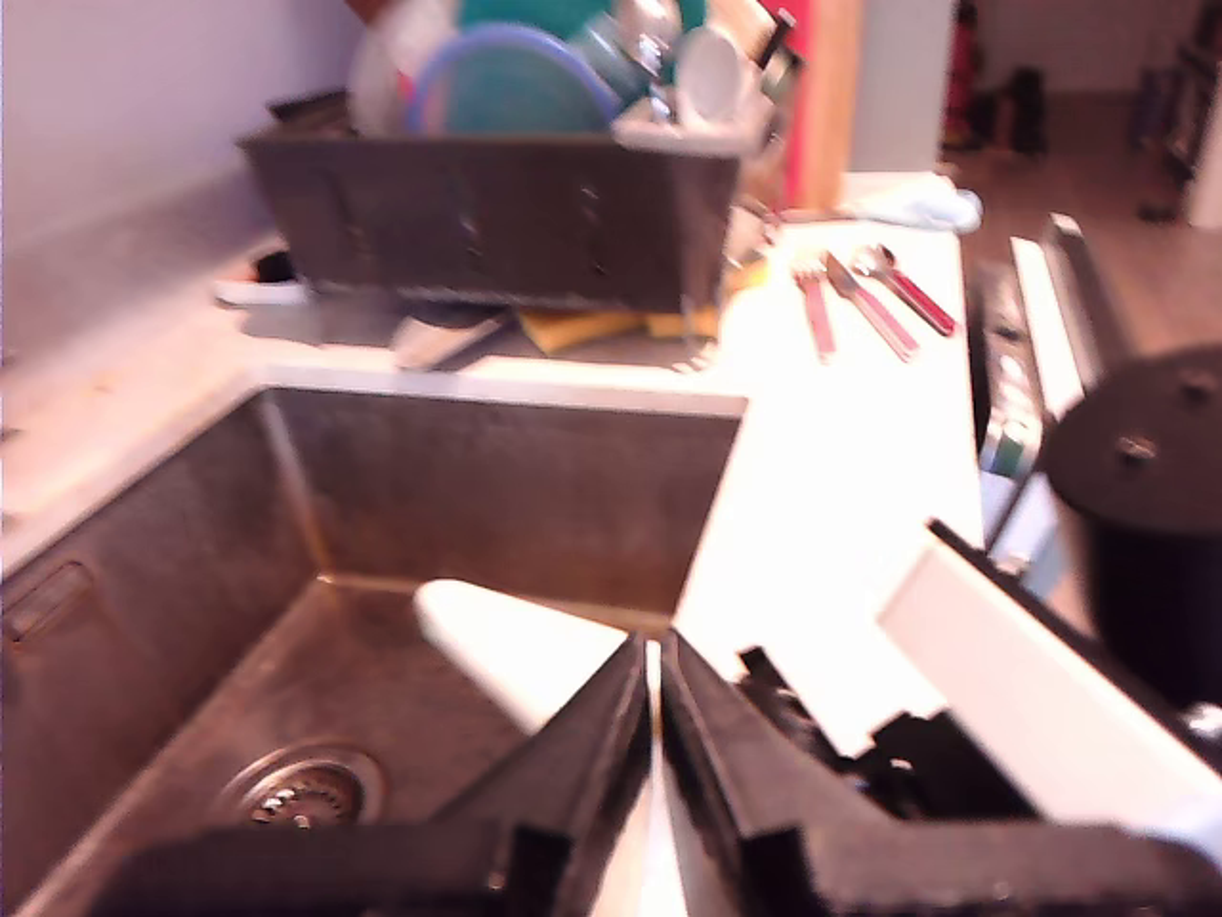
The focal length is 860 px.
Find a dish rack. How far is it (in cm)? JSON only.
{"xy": [499, 201], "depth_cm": 54.4}
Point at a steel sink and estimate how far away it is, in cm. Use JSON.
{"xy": [174, 575], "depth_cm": 58.8}
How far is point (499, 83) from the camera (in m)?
0.541
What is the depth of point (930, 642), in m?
0.160
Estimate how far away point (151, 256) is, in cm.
74.9
